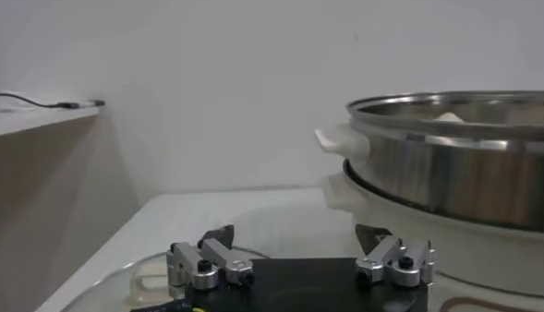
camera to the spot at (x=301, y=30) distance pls The depth is 60.4 cm.
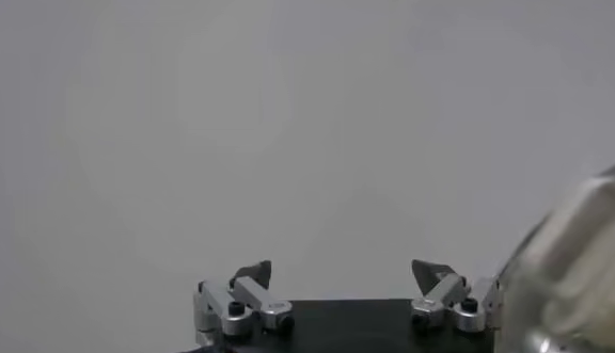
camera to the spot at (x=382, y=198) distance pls The depth is 56.3 cm.
